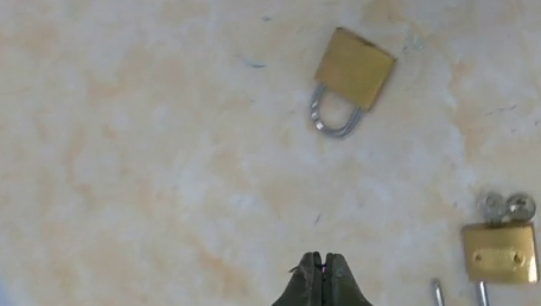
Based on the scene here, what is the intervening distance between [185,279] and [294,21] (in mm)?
203

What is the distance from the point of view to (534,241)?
24.6 cm

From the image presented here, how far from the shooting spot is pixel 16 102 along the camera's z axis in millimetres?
436

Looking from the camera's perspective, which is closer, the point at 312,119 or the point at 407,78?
the point at 407,78

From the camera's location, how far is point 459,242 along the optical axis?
27.6 cm

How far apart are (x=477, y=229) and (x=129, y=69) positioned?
252 mm

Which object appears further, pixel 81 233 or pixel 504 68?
pixel 81 233

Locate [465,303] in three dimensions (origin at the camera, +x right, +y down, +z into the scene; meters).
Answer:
(0.113, 0.087, 0.280)

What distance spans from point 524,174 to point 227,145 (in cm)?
18.3

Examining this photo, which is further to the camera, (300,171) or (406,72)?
(300,171)

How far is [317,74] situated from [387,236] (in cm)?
10.3

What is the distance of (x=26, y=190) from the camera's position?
0.453 m

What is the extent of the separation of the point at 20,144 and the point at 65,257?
3.97 inches

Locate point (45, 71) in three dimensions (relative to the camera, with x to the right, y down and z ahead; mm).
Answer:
(-168, -60, 412)

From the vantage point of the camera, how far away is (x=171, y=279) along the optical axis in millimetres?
392

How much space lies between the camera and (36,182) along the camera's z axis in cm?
44.5

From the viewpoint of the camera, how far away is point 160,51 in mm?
355

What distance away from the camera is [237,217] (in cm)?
34.9

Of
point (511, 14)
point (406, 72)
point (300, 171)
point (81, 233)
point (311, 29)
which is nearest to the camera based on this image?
point (511, 14)

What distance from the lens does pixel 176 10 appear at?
0.342 m

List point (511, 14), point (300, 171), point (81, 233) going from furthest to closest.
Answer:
1. point (81, 233)
2. point (300, 171)
3. point (511, 14)

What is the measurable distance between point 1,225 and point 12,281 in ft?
0.181

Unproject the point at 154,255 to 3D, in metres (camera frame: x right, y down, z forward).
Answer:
(-0.087, 0.079, 0.395)
